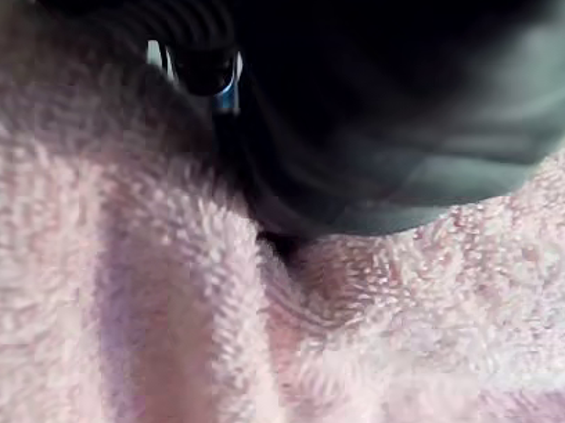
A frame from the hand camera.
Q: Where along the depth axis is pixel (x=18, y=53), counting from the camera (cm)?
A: 8.9 centimetres
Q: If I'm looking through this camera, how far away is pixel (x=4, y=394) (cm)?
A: 7.9 centimetres
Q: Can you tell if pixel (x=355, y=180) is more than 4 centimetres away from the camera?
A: yes
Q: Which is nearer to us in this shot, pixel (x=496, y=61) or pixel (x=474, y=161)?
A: pixel (x=496, y=61)
